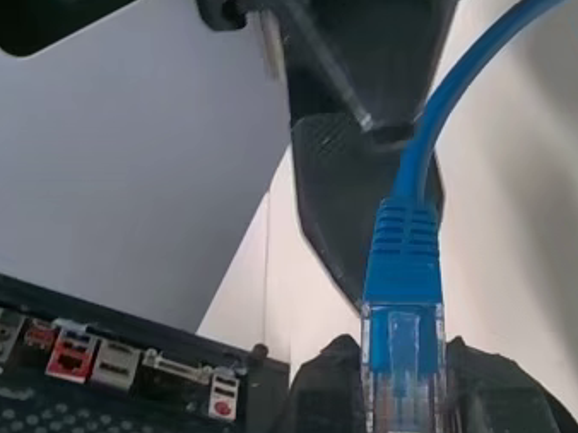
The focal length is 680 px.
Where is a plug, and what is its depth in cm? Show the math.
Position in the image: (404, 296)
Opposite edges: (363, 327), (443, 327)
Size in the image = 443 - 363 = 80 px
Real size ≈ 1.1 cm
Distance = focal length · real size / size in the image = 680 · 1.1 / 80 = 9.4 cm
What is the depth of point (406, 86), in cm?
7.9
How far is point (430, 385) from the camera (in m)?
0.089
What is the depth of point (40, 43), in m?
0.136
